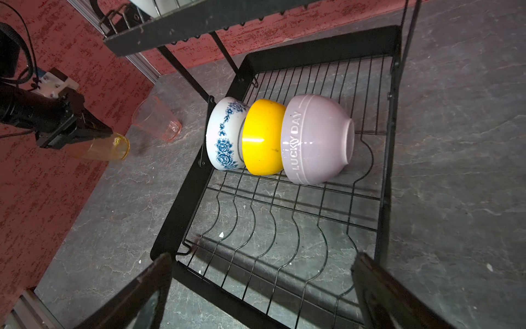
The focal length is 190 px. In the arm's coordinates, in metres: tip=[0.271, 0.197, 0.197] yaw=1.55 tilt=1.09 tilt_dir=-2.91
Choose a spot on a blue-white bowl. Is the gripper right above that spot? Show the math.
Blue-white bowl: pixel (229, 113)
Going straight down, the gripper lands at: (319, 276)
Gap right in the picture ≈ -0.076 m
Gap up in the picture ≈ 0.189 m
Picture right, in the arm's axes = (cos(yaw), sin(yaw)) = (cos(1.55), sin(1.55)) = (0.021, 1.000)
Picture up, in the arm's axes = (-sin(yaw), cos(yaw)) = (-1.000, 0.021)
Move = gap right * picture right + gap up * picture up = -0.076 * (0.021, 1.000) + 0.189 * (-1.000, 0.021) = (-0.191, -0.072) m
New position = tip + move = (0.271, 0.197) + (-0.191, -0.072) = (0.080, 0.125) m
Length of the move = sqrt((-0.191)^2 + (-0.072)^2) = 0.204 m
Lined up (within 0.02 m)? 0.204 >= 0.02, so no
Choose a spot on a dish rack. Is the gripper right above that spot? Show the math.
Dish rack: pixel (263, 240)
Going straight down, the gripper lands at: (319, 276)
Gap right in the picture ≈ -0.076 m
Gap up in the picture ≈ 0.045 m
Picture right, in the arm's axes = (cos(yaw), sin(yaw)) = (cos(1.55), sin(1.55)) = (0.021, 1.000)
Picture up, in the arm's axes = (-sin(yaw), cos(yaw)) = (-1.000, 0.021)
Move = gap right * picture right + gap up * picture up = -0.076 * (0.021, 1.000) + 0.045 * (-1.000, 0.021) = (-0.047, -0.075) m
New position = tip + move = (0.271, 0.197) + (-0.047, -0.075) = (0.224, 0.122) m
Length of the move = sqrt((-0.047)^2 + (-0.075)^2) = 0.089 m
Lined up (within 0.02 m)? 0.089 >= 0.02, so no
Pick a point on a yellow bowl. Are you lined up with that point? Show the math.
Yellow bowl: pixel (263, 121)
Going straight down, the gripper lands at: (319, 276)
Gap right in the picture ≈ -0.023 m
Gap up in the picture ≈ 0.160 m
Picture right, in the arm's axes = (cos(yaw), sin(yaw)) = (cos(1.55), sin(1.55)) = (0.021, 1.000)
Picture up, in the arm's axes = (-sin(yaw), cos(yaw)) = (-1.000, 0.021)
Move = gap right * picture right + gap up * picture up = -0.023 * (0.021, 1.000) + 0.160 * (-1.000, 0.021) = (-0.160, -0.020) m
New position = tip + move = (0.271, 0.197) + (-0.160, -0.020) = (0.111, 0.177) m
Length of the move = sqrt((-0.160)^2 + (-0.020)^2) = 0.161 m
Lined up (within 0.02 m)? 0.161 >= 0.02, so no
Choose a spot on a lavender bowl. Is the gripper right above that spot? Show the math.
Lavender bowl: pixel (318, 127)
Going straight down, the gripper lands at: (319, 276)
Gap right in the picture ≈ 0.040 m
Gap up in the picture ≈ 0.126 m
Picture right, in the arm's axes = (cos(yaw), sin(yaw)) = (cos(1.55), sin(1.55)) = (0.021, 1.000)
Picture up, in the arm's axes = (-sin(yaw), cos(yaw)) = (-1.000, 0.021)
Move = gap right * picture right + gap up * picture up = 0.040 * (0.021, 1.000) + 0.126 * (-1.000, 0.021) = (-0.125, 0.043) m
New position = tip + move = (0.271, 0.197) + (-0.125, 0.043) = (0.146, 0.240) m
Length of the move = sqrt((-0.125)^2 + 0.043^2) = 0.132 m
Lined up (within 0.02 m)? 0.132 >= 0.02, so no
